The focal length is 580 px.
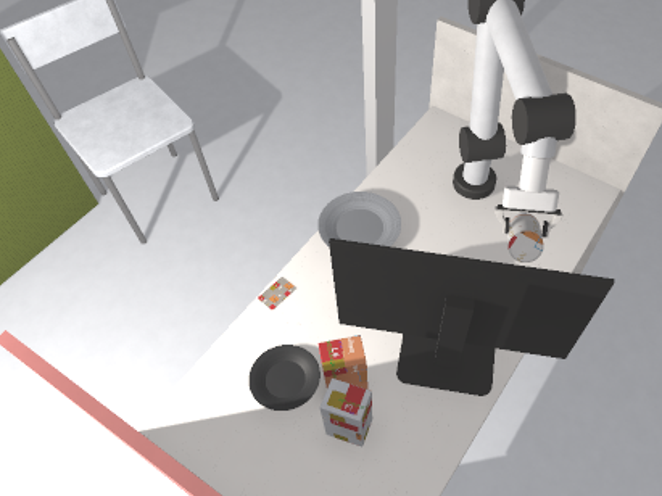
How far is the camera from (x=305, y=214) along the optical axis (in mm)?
2723

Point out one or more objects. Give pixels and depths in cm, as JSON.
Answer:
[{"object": "monitor", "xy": [463, 289], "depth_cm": 107.1}, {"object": "plate", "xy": [284, 377], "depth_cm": 131.9}, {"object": "box", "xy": [343, 361], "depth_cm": 115.4}, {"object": "card", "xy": [277, 293], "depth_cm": 145.8}]

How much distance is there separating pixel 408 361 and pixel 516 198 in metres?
0.439

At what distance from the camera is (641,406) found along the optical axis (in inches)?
81.13

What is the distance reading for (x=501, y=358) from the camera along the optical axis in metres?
1.308

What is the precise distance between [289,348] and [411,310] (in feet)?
1.092

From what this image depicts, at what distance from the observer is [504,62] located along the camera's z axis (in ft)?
3.962

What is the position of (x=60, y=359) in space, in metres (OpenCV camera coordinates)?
(-1.067, 0.448, 2.371)

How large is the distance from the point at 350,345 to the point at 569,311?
43.7 centimetres

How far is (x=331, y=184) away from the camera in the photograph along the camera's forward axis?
2.824 m

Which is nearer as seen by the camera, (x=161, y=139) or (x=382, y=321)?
(x=382, y=321)

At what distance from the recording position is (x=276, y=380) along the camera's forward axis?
1.316 meters

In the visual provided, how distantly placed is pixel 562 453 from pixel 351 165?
1.640 meters

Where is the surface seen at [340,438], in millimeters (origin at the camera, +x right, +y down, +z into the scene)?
(20, 412, 1221)

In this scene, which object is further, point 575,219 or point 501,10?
point 575,219

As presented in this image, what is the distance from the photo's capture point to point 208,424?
1272mm

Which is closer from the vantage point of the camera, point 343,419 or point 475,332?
point 343,419

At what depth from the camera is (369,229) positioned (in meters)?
1.553
